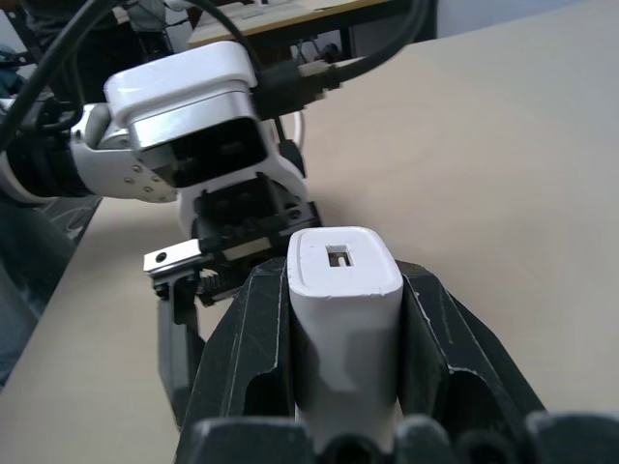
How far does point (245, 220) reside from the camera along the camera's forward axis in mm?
152

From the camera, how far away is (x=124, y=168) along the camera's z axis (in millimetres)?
234

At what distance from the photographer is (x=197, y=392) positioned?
57mm

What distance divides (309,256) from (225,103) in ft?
0.203

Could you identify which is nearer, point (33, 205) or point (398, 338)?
point (398, 338)

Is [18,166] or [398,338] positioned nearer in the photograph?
[398,338]

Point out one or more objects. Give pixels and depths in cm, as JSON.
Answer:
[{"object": "white charger", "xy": [342, 291], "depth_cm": 7.0}]

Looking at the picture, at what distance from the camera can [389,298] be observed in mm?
69

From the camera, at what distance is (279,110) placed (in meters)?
0.140

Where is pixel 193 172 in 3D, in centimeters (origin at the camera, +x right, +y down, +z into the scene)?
(-4.1, -2.2, 14.2)

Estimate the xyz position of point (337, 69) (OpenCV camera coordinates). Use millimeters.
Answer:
(12, -59, 138)

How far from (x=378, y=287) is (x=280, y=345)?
0.022 metres

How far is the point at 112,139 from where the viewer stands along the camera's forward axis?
22.5 cm

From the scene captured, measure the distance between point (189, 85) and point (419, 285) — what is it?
0.088 meters

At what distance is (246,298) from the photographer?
7.3cm

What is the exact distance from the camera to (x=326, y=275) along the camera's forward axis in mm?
74

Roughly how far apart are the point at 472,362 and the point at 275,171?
0.122 metres
